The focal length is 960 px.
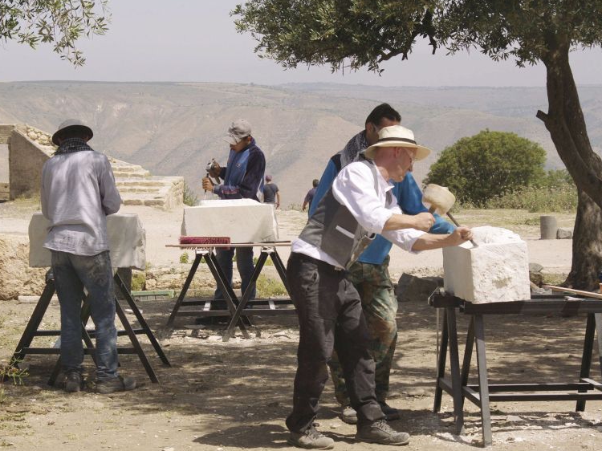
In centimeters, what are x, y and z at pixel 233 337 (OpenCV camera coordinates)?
(-64, 107, 916)

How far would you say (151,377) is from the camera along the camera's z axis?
7176mm

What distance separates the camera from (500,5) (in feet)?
29.1

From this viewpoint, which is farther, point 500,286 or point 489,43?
point 489,43

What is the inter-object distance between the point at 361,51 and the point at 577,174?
2.78 metres

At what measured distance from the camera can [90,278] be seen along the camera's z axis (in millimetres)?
6618

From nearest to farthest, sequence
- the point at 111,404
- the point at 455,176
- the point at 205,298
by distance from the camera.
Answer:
the point at 111,404
the point at 205,298
the point at 455,176

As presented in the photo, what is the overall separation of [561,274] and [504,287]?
27.5ft

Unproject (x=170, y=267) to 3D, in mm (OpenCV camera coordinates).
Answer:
(-1794, 580, 13167)

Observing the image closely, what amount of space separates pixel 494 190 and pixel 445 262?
84.2ft

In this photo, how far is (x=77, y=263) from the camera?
6.58 meters

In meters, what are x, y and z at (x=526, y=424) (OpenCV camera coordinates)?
(1.35, 1.20, 5.76)

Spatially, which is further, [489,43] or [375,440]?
[489,43]

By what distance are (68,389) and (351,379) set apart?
8.05 ft

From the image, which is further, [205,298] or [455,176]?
[455,176]

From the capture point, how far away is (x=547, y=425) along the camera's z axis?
18.9ft

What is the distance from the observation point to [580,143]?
10.7 m

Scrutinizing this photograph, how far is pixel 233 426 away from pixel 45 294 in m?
2.05

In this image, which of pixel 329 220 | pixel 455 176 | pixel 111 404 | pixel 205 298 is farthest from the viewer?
pixel 455 176

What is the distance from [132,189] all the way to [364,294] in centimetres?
2240

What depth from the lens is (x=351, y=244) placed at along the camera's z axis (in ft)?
16.8

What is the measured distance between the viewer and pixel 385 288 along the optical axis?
5.79m

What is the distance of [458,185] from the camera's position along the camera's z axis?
3015 centimetres
